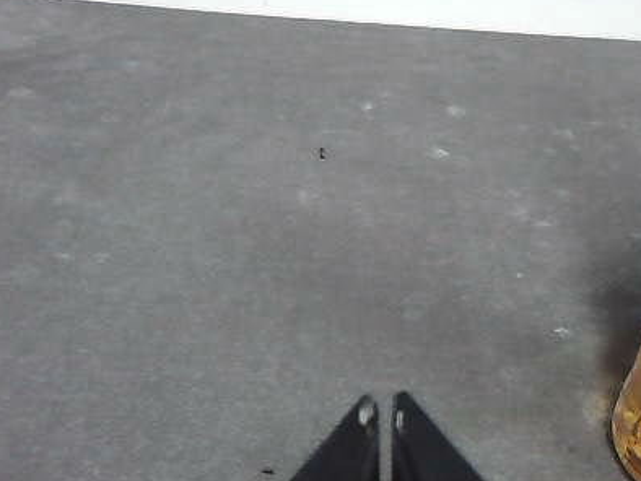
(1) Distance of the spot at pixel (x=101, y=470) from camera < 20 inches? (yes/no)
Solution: Yes
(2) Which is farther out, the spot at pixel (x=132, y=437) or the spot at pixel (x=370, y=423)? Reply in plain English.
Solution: I'd go with the spot at pixel (x=132, y=437).
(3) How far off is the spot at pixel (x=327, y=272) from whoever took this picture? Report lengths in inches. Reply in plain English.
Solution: 14 inches from the camera.
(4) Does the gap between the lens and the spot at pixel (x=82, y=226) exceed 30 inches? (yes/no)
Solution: No
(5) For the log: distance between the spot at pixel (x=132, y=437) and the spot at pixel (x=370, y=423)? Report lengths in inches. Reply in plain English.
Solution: It's about 7 inches.
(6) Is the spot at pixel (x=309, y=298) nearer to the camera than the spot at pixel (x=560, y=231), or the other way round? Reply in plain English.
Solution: The spot at pixel (x=309, y=298) is nearer the lens.
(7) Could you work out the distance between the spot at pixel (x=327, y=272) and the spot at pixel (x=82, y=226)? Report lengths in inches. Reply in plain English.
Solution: Roughly 5 inches.
